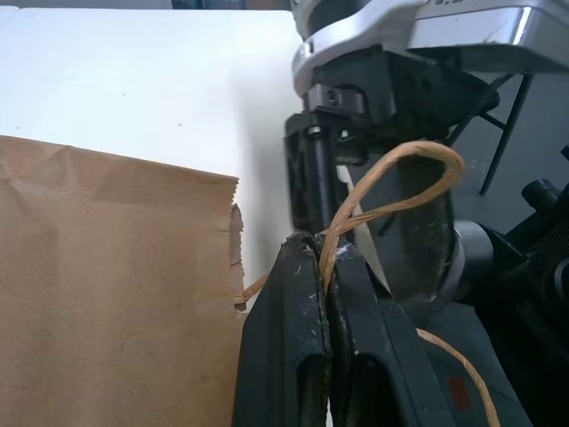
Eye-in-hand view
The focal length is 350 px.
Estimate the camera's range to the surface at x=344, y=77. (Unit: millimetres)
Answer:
138
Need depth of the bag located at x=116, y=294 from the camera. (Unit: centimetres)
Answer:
11
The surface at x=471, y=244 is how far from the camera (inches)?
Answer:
13
